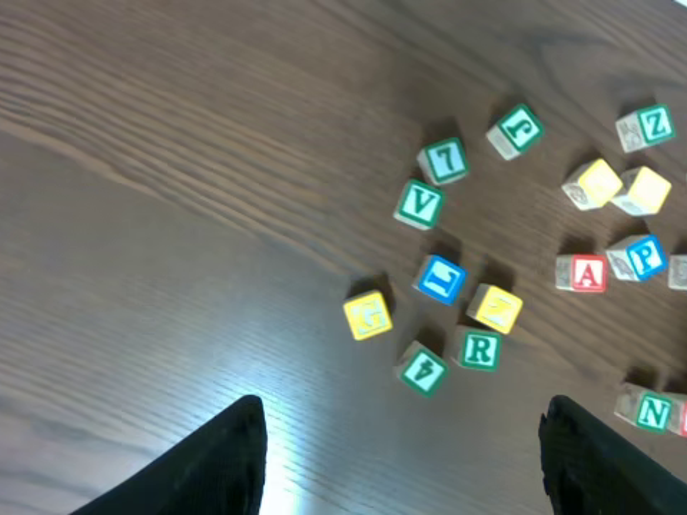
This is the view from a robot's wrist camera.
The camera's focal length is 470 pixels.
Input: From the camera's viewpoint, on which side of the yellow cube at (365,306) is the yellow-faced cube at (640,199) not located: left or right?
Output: Left.
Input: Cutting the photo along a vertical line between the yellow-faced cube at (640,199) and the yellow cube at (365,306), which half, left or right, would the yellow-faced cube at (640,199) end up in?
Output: Right.
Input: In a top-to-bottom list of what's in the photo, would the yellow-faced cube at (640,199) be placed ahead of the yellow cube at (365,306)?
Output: Yes.
